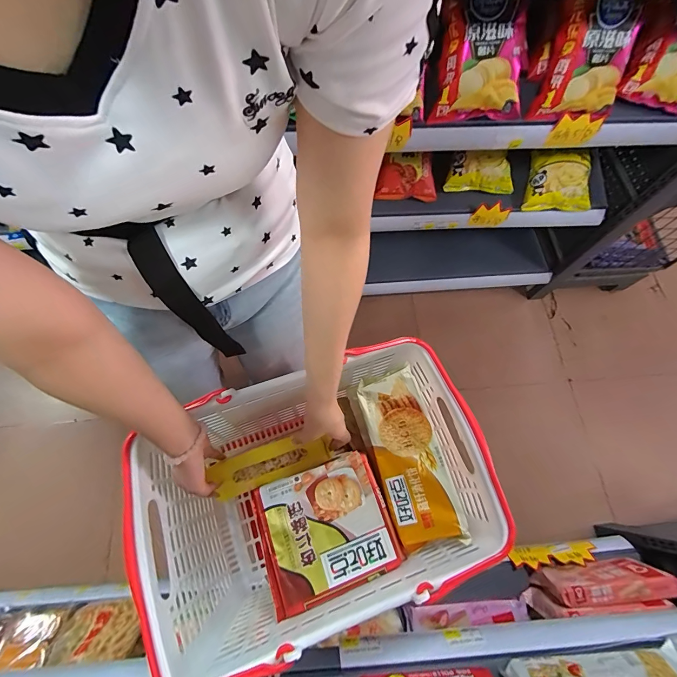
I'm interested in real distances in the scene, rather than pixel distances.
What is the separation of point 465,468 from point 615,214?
854 mm

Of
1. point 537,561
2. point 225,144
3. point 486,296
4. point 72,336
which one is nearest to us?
point 225,144

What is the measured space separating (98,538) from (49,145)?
4.067 ft

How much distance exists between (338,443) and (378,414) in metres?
0.07

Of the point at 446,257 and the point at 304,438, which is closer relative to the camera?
the point at 304,438

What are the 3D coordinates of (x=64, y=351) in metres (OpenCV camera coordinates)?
(-0.222, 0.011, 0.281)

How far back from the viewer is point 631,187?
0.88 metres

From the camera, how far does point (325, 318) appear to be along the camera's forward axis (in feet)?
1.25

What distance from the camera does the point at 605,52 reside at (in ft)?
1.85

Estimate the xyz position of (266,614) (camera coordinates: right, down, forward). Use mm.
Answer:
(-95, 364, 457)

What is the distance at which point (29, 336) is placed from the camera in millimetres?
253

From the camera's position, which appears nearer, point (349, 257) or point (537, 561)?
point (349, 257)

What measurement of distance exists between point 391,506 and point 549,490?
0.90 meters

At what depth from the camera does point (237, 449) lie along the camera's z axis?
0.64 m

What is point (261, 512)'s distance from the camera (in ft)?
1.53

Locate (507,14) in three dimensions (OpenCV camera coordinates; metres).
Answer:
(0.265, -0.508, 0.541)

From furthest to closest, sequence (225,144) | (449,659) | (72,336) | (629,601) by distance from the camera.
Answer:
(629,601)
(449,659)
(72,336)
(225,144)

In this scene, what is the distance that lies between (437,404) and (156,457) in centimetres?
40.6

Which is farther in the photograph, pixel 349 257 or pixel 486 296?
pixel 486 296

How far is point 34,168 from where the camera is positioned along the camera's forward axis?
0.605 feet

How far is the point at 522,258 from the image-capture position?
3.656 feet

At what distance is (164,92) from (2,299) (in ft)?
0.58

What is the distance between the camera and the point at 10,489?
1067 millimetres
